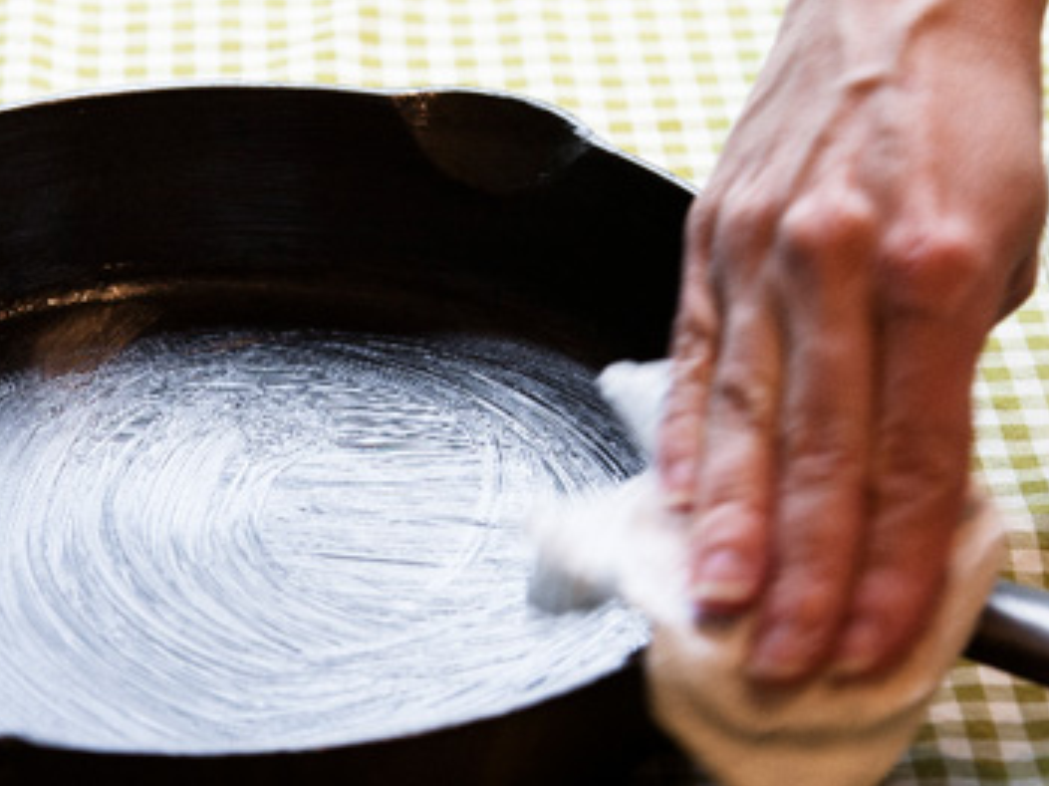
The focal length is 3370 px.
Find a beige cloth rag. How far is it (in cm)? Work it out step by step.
Position in the image: (706, 655)
Edge pixels: (557, 506), (904, 751)
Apparent span = √((904 − 557)² + (751 − 506)²) = 425 px
Real span ≈ 8.6 cm
Distance from the camera = focal length × real span / apparent span = 3370 × 8.6 / 425 = 68.2 cm
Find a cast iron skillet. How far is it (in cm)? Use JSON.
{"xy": [168, 470], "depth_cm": 80.2}
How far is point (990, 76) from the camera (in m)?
0.748
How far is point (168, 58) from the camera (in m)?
1.007
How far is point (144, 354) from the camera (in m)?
0.849
